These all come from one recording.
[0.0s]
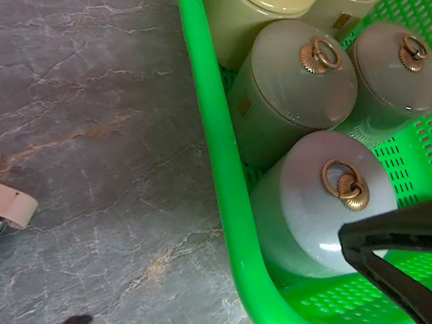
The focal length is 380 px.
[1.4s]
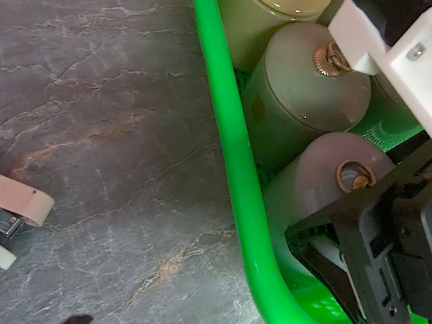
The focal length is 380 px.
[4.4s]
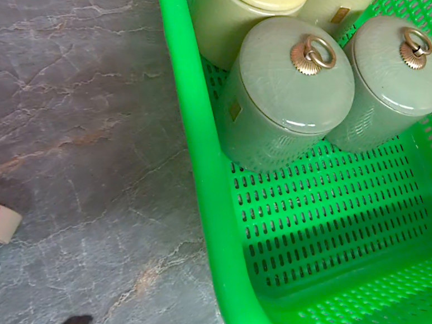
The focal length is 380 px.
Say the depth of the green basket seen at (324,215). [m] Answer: 0.301
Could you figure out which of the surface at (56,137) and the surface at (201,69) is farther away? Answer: surface at (56,137)
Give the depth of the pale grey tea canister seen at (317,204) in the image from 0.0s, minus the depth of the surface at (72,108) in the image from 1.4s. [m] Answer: -0.086
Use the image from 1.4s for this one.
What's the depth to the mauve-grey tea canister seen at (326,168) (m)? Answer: 0.216
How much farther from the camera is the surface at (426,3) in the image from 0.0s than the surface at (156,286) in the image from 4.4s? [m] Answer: 0.060
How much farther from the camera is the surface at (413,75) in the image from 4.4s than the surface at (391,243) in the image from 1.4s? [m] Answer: 0.103
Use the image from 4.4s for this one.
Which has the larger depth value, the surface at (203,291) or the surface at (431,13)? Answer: surface at (431,13)
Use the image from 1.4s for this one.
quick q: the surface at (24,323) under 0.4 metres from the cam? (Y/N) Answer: Y.
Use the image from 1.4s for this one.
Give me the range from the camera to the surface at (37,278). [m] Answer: 0.257
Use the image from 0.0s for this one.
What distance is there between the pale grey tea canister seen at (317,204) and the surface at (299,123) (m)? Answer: 0.053
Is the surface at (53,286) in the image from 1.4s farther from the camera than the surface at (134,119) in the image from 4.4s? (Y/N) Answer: N.
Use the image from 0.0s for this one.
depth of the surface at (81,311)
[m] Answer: 0.257
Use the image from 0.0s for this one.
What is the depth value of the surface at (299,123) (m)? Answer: 0.234
